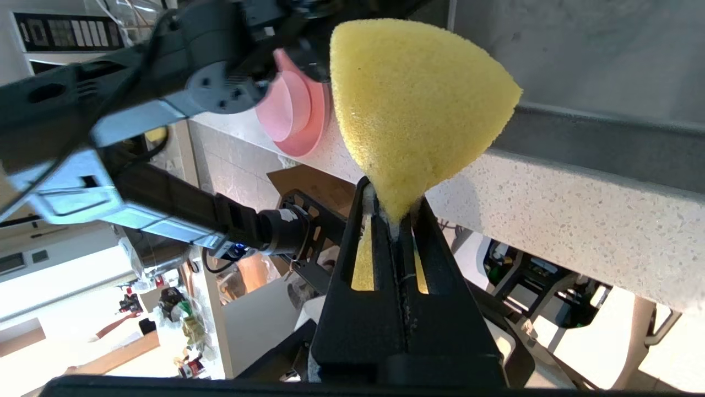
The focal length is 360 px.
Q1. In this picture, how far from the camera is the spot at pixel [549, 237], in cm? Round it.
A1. 37

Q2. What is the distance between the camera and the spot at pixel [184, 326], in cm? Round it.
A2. 160

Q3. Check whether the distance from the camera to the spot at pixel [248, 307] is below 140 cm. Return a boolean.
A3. False

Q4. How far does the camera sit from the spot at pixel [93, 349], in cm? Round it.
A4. 358

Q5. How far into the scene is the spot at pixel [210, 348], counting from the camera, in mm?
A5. 1578

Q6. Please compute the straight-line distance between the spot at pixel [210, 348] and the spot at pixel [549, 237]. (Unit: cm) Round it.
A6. 160

